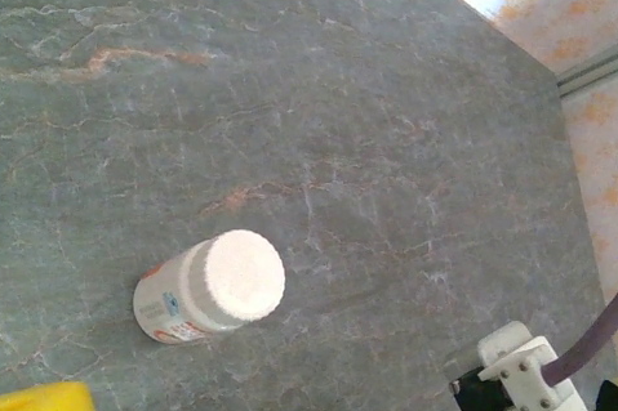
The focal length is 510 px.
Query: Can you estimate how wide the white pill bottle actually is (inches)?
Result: 1.6 in.
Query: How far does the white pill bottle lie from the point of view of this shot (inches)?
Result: 8.4 in.
